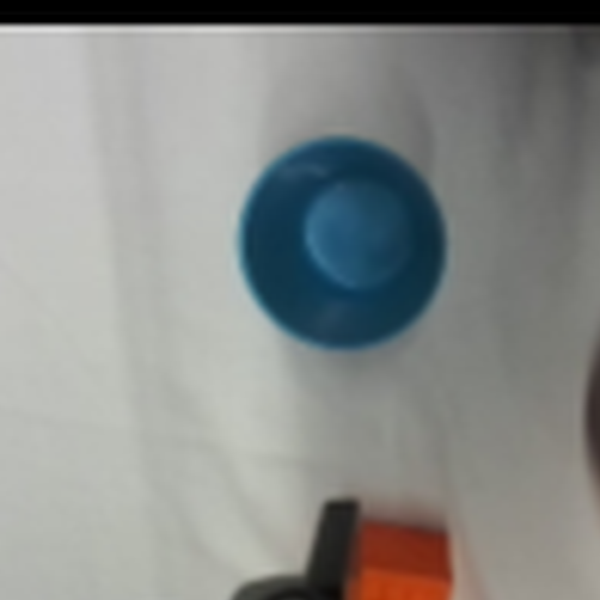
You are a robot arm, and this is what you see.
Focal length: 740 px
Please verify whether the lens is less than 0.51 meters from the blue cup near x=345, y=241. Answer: Yes.
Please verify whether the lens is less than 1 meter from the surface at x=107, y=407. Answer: Yes.
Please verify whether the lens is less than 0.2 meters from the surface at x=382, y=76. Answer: No.
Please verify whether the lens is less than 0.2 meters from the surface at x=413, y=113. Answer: No.
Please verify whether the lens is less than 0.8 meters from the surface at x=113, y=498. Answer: Yes.
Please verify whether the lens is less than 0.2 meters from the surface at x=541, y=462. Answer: No.
